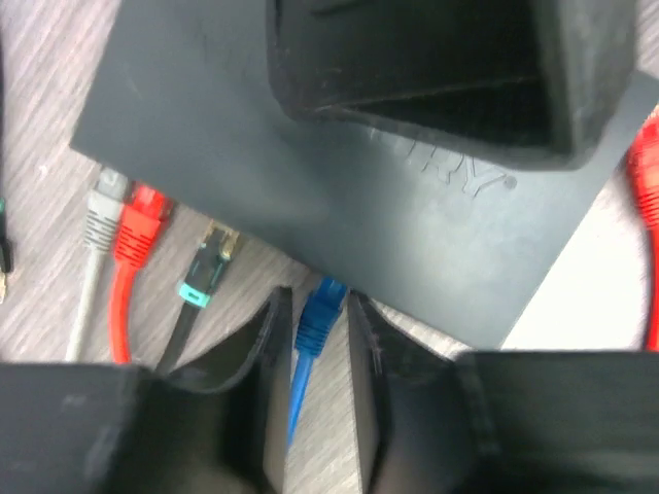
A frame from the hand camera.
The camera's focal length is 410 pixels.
**Question:** how far away is pixel (x=607, y=279) from the camera in this shot
Answer in cm.
**Answer:** 15.3

**Question:** Can you see the blue plug? Yes or no?
**Answer:** yes

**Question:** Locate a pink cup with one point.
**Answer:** not found

**Question:** Tell me the distance from the viewpoint to the red plug at (x=139, y=217). Answer in cm.
**Answer:** 14.3

**Question:** How far does the grey plug at (x=103, y=206) lie from the point of view of this shot? Answer in cm.
**Answer:** 14.7

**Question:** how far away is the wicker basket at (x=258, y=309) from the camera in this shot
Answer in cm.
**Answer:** not in the image

**Question:** How far is pixel (x=450, y=217) from where the picture was taken? Answer in cm.
**Answer:** 12.7

